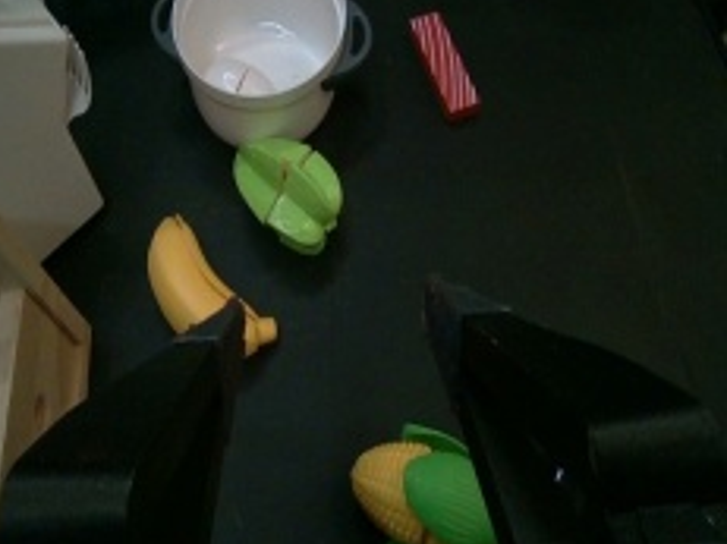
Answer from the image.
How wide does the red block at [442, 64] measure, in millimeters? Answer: 28 millimeters.
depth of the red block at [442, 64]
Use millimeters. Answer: 392 millimeters.
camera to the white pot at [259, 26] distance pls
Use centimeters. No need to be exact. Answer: 40 centimeters.
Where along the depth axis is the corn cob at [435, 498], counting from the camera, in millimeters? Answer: 238 millimeters.
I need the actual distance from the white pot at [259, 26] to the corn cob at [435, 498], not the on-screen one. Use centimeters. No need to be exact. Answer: 29 centimeters.
